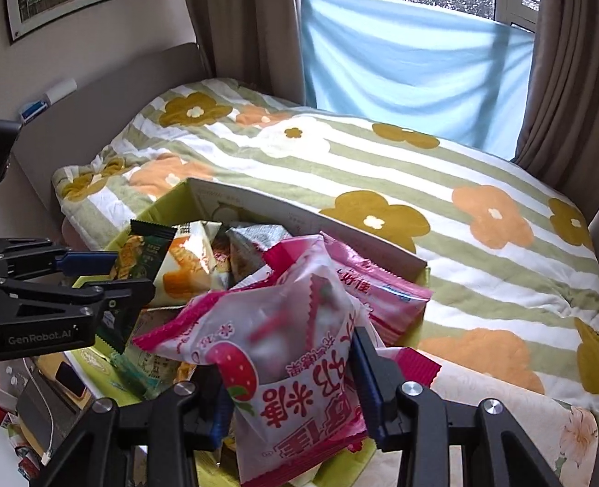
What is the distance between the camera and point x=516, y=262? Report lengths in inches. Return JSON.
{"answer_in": 23}
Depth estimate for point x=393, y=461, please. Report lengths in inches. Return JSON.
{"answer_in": 8}
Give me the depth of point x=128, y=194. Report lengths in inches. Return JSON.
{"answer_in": 27}
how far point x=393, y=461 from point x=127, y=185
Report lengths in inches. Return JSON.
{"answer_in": 34}
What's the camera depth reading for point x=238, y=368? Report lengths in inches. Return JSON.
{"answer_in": 3}
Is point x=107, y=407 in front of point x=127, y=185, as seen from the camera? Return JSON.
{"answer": true}
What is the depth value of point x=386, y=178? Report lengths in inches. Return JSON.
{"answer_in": 32}
